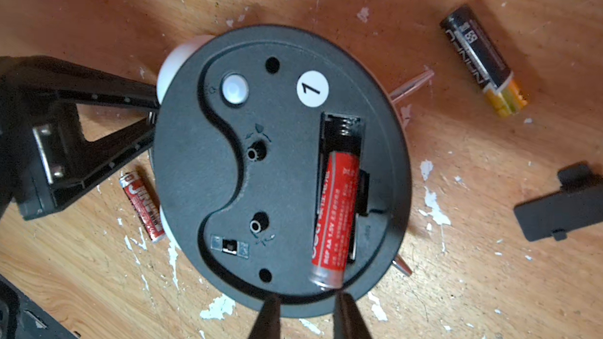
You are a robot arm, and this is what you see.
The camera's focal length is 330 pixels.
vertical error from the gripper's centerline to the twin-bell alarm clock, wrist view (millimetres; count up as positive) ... 11
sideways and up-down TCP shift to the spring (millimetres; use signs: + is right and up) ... [12, 30]
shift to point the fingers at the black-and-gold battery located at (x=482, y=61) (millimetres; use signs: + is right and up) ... [73, 48]
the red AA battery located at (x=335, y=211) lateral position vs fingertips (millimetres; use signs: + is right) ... 9
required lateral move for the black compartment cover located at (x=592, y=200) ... right
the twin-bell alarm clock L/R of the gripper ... left
